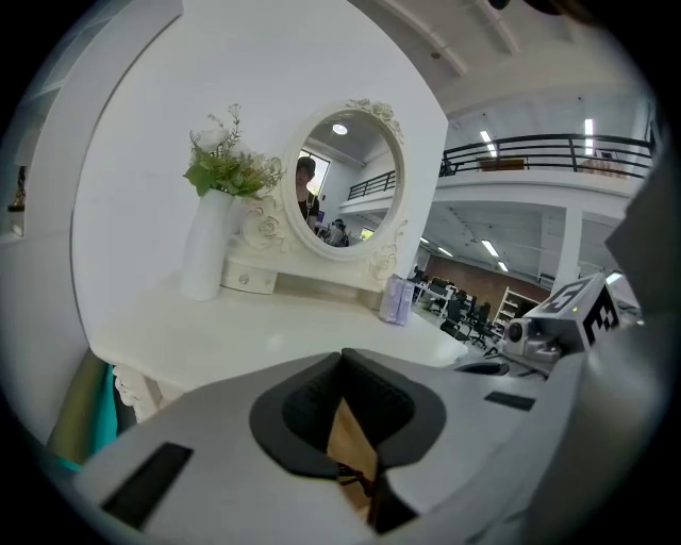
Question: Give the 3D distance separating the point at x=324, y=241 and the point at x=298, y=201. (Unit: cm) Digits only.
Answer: 16.8

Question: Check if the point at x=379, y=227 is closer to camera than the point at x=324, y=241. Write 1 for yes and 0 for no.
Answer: 0

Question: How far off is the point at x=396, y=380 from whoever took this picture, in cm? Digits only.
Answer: 6.5

